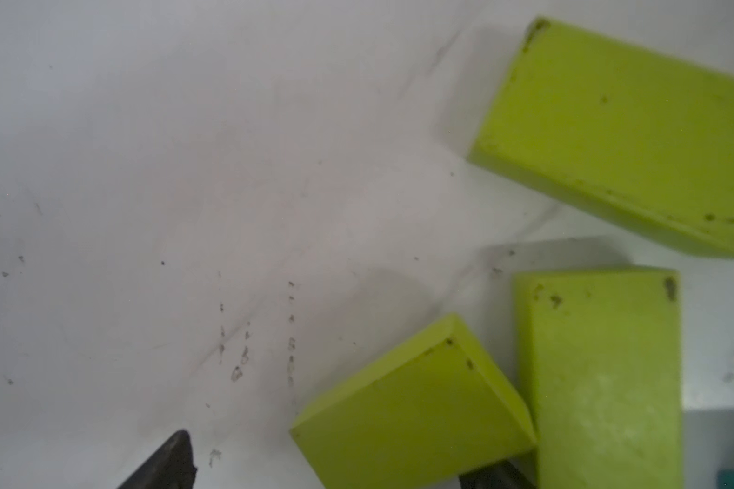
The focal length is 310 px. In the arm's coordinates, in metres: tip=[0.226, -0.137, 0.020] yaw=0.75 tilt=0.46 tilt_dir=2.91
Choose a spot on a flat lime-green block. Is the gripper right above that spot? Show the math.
Flat lime-green block: pixel (604, 401)
Where the gripper would land: (324, 452)
Offset right in the picture ≈ 0.069 m
Offset up in the picture ≈ 0.024 m
Picture right, in the arm's axes = (cos(yaw), sin(yaw)) = (cos(0.75), sin(0.75)) = (0.732, 0.682)
Picture up, in the arm's axes = (-sin(yaw), cos(yaw)) = (-0.682, 0.732)
Move = offset right × picture right + offset up × picture up = 0.069 × (0.732, 0.682) + 0.024 × (-0.682, 0.732) = (0.034, 0.065) m
Goal = tip + move = (0.226, -0.137) + (0.034, 0.065) = (0.260, -0.072) m
Distance to move = √(0.034² + 0.065²) = 0.073 m
Lined up (within 0.02 m)? 0.073 ≥ 0.02, so no
